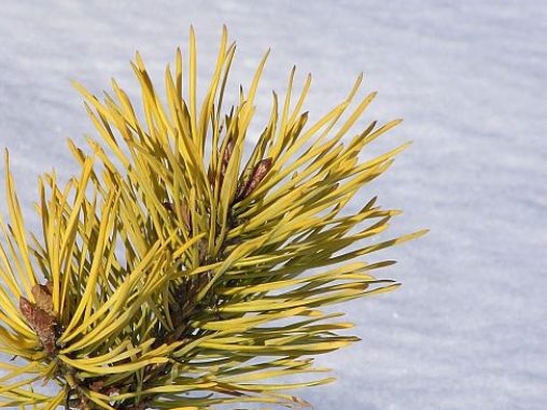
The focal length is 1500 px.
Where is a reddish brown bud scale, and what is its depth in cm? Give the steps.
Pixel: (41, 315)
Edges: (36, 284), (50, 354)
Apparent size = √((50 - 36)² + (354 - 284)²) = 71 px
Physical size ≈ 1.4 cm
Depth = focal length · physical size / apparent size = 1500 · 1.4 / 71 = 29.6 cm
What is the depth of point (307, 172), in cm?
31.4
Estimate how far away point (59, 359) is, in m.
0.300
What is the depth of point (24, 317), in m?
0.298
